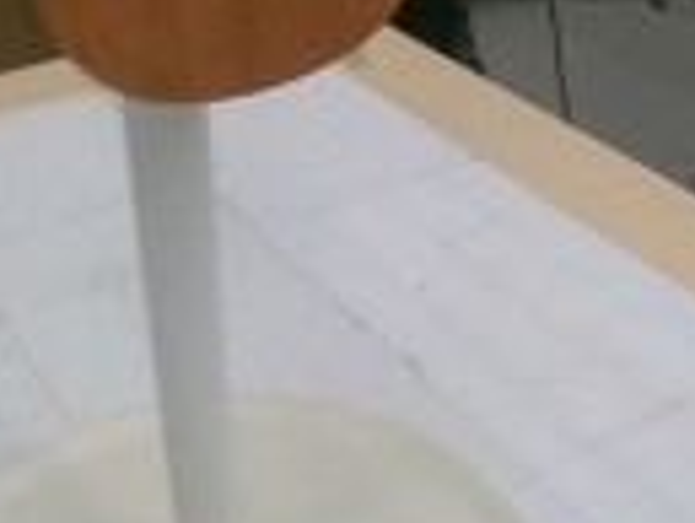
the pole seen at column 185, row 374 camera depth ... 11.3 inches
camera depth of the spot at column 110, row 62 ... 8.0 inches
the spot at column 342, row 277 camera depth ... 20.2 inches
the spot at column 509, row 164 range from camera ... 25.2 inches
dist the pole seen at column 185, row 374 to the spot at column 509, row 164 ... 15.2 inches
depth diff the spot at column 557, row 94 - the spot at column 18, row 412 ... 70.4 inches
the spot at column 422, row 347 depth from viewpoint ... 18.6 inches
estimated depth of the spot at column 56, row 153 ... 24.5 inches
